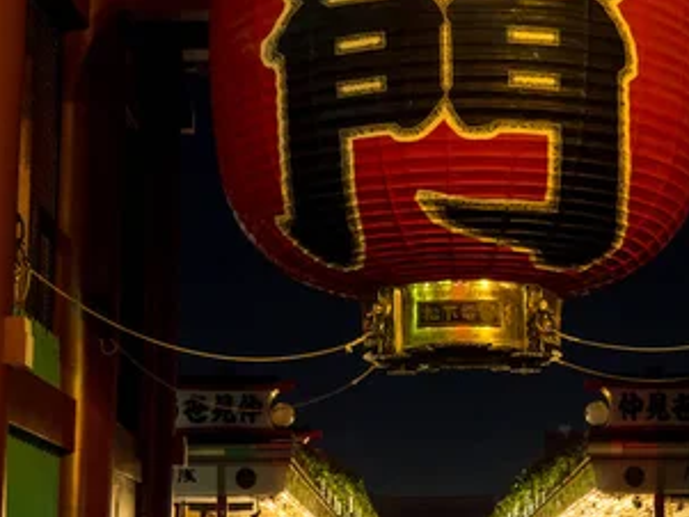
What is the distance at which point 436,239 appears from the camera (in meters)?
8.97

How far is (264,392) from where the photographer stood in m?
30.1

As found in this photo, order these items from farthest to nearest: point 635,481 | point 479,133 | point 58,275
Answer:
point 635,481 → point 58,275 → point 479,133

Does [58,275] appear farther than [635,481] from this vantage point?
No

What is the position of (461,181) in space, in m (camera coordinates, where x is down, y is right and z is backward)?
(-0.44, 0.66, -8.82)

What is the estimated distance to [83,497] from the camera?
1994 centimetres

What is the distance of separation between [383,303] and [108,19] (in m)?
12.3

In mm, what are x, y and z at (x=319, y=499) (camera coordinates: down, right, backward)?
(6437, -668, -41364)

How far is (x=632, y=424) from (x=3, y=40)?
676 inches

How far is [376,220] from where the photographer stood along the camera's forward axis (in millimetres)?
9032

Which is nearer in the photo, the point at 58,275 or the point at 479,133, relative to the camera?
the point at 479,133

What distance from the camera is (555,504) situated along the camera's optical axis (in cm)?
3941

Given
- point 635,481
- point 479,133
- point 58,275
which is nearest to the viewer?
point 479,133

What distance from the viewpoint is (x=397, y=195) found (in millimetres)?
8895

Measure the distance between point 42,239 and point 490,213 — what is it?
11.7 metres

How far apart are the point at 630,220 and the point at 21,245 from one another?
31.7 feet

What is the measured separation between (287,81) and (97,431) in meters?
11.8

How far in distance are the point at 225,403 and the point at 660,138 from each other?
2089 centimetres

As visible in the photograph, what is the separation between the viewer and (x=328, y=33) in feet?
29.6

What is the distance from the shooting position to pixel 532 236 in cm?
905

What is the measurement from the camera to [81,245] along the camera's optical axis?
65.9 ft

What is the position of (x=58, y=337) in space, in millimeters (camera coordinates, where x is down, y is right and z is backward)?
(994, -3587, -19707)
